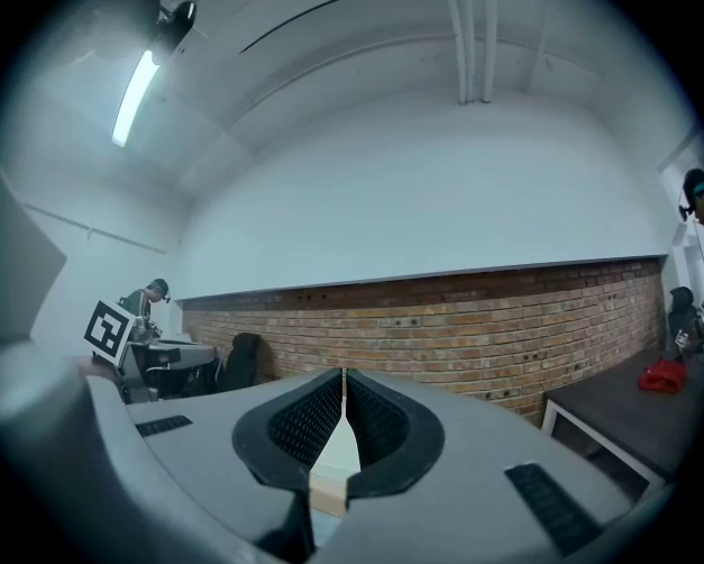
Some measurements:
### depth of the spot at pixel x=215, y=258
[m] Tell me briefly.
It's roughly 1.383 metres from the lens.

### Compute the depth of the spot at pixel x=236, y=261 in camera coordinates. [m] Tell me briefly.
Somewhere near 1.238 metres.

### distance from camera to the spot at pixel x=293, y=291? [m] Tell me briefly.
1.159 metres from the camera.

